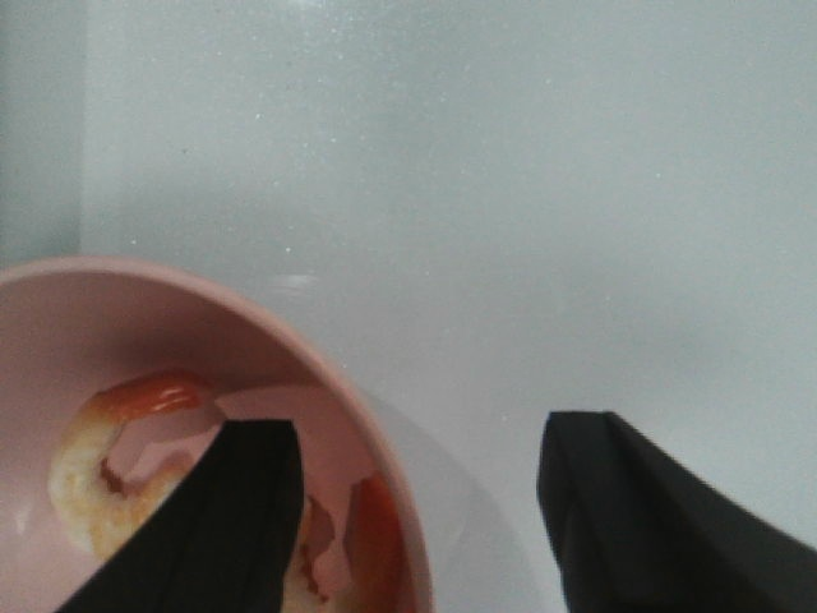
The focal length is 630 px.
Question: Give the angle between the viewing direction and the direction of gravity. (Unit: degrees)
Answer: 7

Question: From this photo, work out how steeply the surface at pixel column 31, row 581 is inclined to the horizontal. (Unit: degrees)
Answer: 30

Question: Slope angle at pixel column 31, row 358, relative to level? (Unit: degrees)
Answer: 58

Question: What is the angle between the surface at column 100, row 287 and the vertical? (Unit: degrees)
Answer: 31

